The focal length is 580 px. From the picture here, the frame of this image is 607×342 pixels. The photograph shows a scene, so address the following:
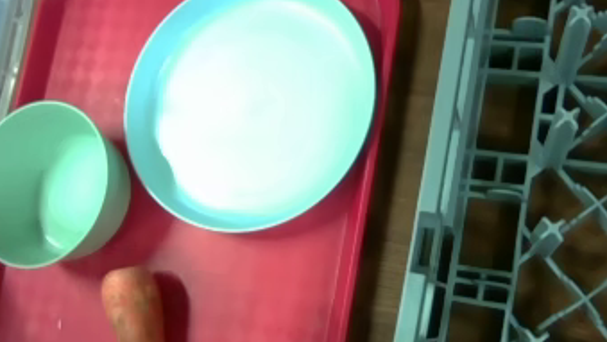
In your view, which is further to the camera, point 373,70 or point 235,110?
point 235,110

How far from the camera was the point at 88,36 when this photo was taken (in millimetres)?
487

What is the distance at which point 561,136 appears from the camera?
0.296 metres

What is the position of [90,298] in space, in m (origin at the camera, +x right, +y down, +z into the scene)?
(-0.157, 0.095, 0.431)

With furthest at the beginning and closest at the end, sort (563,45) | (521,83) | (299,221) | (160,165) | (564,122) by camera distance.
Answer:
(160,165) > (299,221) > (521,83) > (563,45) > (564,122)

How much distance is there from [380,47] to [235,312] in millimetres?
206

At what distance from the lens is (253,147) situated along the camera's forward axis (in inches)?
16.27

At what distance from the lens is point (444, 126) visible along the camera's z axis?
277 millimetres

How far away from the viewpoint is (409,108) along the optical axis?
0.389 meters

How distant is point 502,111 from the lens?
364 millimetres

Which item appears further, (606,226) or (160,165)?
(160,165)

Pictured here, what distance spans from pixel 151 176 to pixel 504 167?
0.794 ft

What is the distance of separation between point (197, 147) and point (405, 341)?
0.228m

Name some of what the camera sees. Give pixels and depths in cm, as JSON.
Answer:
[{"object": "flat red plastic tray", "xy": [298, 310], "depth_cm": 37.8}]

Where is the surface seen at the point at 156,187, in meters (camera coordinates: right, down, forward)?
(-0.104, 0.012, 0.419)

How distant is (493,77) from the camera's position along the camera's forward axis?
361mm

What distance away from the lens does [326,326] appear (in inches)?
14.57

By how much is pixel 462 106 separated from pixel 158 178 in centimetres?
22.7
